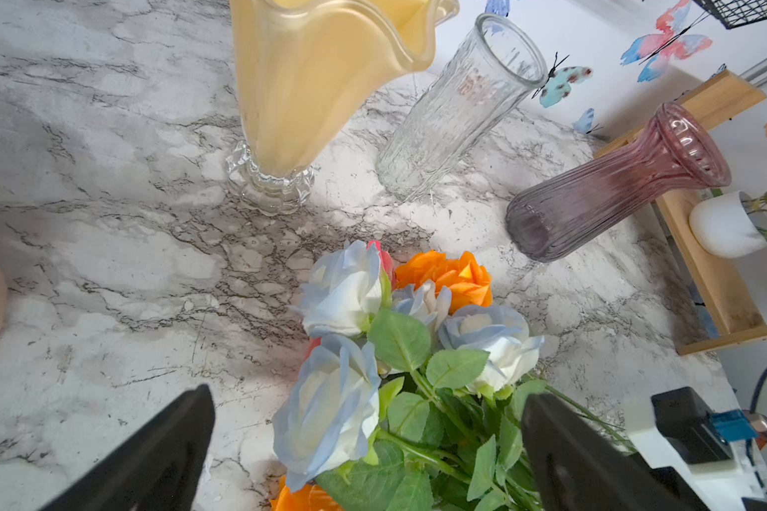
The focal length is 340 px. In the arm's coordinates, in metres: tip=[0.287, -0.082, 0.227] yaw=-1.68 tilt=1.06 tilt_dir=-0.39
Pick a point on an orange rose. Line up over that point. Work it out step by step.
Orange rose: at (459, 275)
Where the gripper would land: (251, 419)
Offset right in the image ≈ 0.149 m
Offset up in the image ≈ 0.103 m
Image right, in the arm's axes = (cos(yaw), sin(yaw)) = (cos(-1.68), sin(-1.68)) = (-0.109, -0.994)
Image up, in the arm's axes = (-sin(yaw), cos(yaw)) = (0.994, -0.109)
Move = offset right × image right + offset up × image up = 0.149 × (-0.109, -0.994) + 0.103 × (0.994, -0.109) = (0.086, -0.159) m
New position = tip + move = (0.287, -0.082) + (0.086, -0.159) = (0.373, -0.241) m
Length of the move = √(0.086² + (-0.159)²) = 0.181 m
Lined up before moving (within 0.02 m)? 0.181 ≥ 0.02, so no
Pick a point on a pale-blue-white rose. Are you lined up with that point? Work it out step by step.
Pale-blue-white rose: at (327, 418)
Where the gripper would land: (251, 419)
Offset right in the image ≈ 0.021 m
Offset up in the image ≈ -0.001 m
Image right, in the arm's axes = (cos(yaw), sin(yaw)) = (cos(-1.68), sin(-1.68)) = (-0.109, -0.994)
Image up, in the arm's axes = (-sin(yaw), cos(yaw)) = (0.994, -0.109)
Move = offset right × image right + offset up × image up = 0.021 × (-0.109, -0.994) + (-0.001) × (0.994, -0.109) = (-0.003, -0.021) m
New position = tip + move = (0.287, -0.082) + (-0.003, -0.021) = (0.284, -0.103) m
Length of the move = √((-0.003)² + (-0.021)²) = 0.021 m
Lined up (within 0.02 m)? 0.021 ≥ 0.02, so no
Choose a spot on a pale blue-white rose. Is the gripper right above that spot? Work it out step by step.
Pale blue-white rose: at (493, 329)
Where the gripper would land: (251, 419)
Offset right in the image ≈ 0.124 m
Offset up in the image ≈ 0.046 m
Image right, in the arm's axes = (cos(yaw), sin(yaw)) = (cos(-1.68), sin(-1.68)) = (-0.109, -0.994)
Image up, in the arm's axes = (-sin(yaw), cos(yaw)) = (0.994, -0.109)
Move = offset right × image right + offset up × image up = 0.124 × (-0.109, -0.994) + 0.046 × (0.994, -0.109) = (0.032, -0.128) m
New position = tip + move = (0.287, -0.082) + (0.032, -0.128) = (0.319, -0.210) m
Length of the move = √(0.032² + (-0.128)²) = 0.132 m
Lined up (within 0.02 m)? 0.132 ≥ 0.02, so no
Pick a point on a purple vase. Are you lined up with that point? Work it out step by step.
Purple vase: at (563, 211)
Where the gripper would land: (251, 419)
Offset right in the image ≈ 0.321 m
Offset up in the image ≈ 0.206 m
Image right, in the arm's axes = (cos(yaw), sin(yaw)) = (cos(-1.68), sin(-1.68)) = (-0.109, -0.994)
Image up, in the arm's axes = (-sin(yaw), cos(yaw)) = (0.994, -0.109)
Move = offset right × image right + offset up × image up = 0.321 × (-0.109, -0.994) + 0.206 × (0.994, -0.109) = (0.170, -0.342) m
New position = tip + move = (0.287, -0.082) + (0.170, -0.342) = (0.457, -0.424) m
Length of the move = √(0.170² + (-0.342)²) = 0.382 m
Lined up (within 0.02 m)? 0.382 ≥ 0.02, so no
